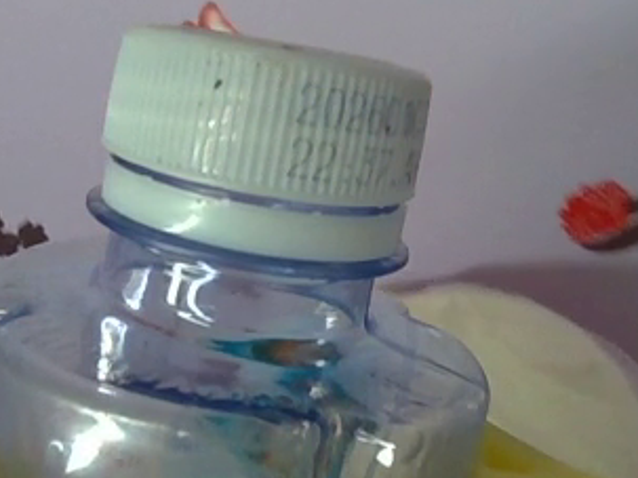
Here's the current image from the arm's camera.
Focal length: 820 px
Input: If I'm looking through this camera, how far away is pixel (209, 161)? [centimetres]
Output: 7.8 centimeters
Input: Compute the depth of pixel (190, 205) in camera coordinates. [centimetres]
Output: 8.0 centimeters
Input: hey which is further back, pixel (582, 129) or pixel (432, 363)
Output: pixel (582, 129)
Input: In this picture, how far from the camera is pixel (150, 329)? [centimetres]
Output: 8.1 centimeters
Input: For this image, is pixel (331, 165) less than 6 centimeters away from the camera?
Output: no
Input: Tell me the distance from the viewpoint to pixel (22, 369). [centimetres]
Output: 7.3 centimeters
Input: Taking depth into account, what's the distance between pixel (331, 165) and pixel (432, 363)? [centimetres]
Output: 2.5 centimeters
